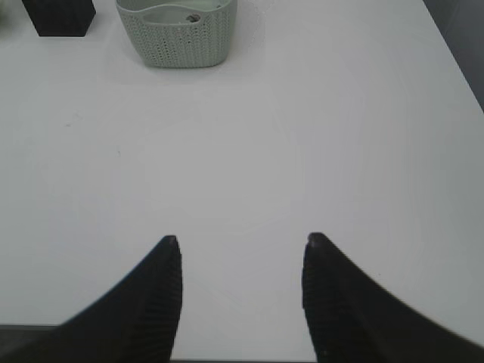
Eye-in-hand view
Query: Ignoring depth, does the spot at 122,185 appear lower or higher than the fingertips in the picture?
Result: higher
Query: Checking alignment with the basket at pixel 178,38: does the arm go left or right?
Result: left
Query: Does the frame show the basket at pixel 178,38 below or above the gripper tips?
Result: above
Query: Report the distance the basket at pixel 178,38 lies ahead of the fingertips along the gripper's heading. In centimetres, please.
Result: 40.1 cm
